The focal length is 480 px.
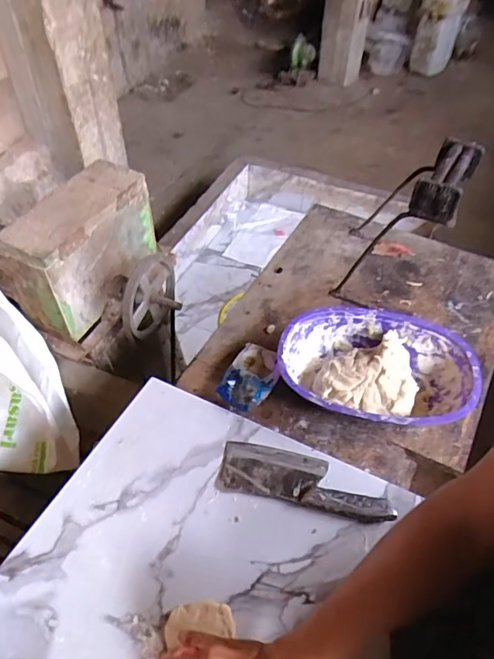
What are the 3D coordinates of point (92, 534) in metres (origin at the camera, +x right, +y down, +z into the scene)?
(-0.209, 0.278, 0.634)

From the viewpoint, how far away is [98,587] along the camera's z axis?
0.587 m

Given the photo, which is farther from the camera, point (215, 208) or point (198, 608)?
point (215, 208)

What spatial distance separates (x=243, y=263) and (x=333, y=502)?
6.080 feet

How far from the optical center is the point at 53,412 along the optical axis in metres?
1.004

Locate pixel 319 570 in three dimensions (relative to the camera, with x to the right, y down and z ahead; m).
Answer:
(0.094, 0.311, 0.599)

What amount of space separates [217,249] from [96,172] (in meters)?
1.319

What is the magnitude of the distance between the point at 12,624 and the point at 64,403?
0.512m

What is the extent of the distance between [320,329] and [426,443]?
0.851 ft

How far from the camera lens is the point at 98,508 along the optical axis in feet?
2.159

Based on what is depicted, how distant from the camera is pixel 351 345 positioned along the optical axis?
0.861m

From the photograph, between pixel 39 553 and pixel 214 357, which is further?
pixel 214 357

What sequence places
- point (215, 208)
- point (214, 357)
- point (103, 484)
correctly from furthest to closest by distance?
point (215, 208) > point (214, 357) > point (103, 484)

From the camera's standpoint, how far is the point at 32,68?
1.688 meters

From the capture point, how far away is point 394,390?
74.3 cm

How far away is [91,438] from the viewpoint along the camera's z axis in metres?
1.204

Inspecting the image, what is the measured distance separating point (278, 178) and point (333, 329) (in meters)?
1.879

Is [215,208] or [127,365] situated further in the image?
[215,208]

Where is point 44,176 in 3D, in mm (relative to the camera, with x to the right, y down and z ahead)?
(-780, -584, 1943)

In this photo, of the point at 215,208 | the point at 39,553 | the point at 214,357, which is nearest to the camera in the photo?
the point at 39,553

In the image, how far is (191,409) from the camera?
0.766 metres

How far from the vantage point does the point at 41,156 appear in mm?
1932

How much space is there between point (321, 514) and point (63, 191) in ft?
2.874
